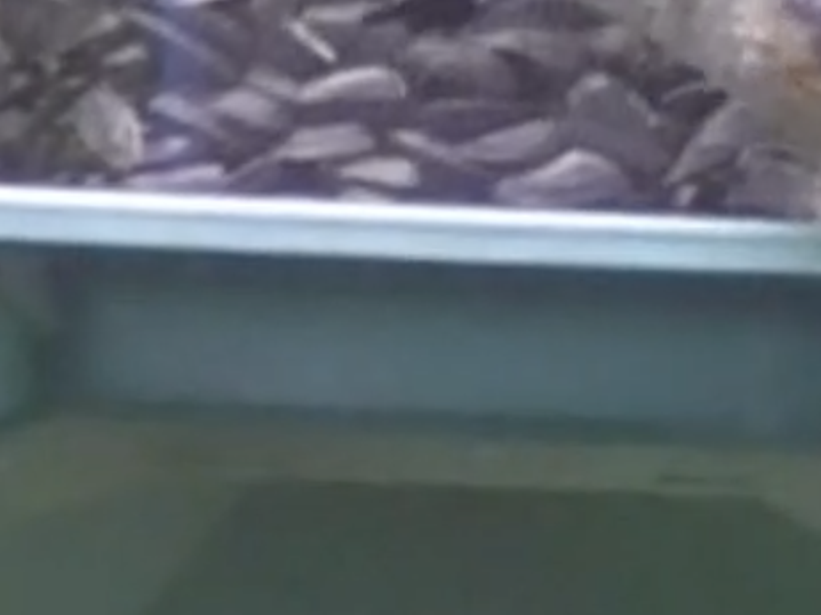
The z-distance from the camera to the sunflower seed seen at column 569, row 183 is 61.2 centimeters.
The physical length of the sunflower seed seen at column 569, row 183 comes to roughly 1.4 centimeters.
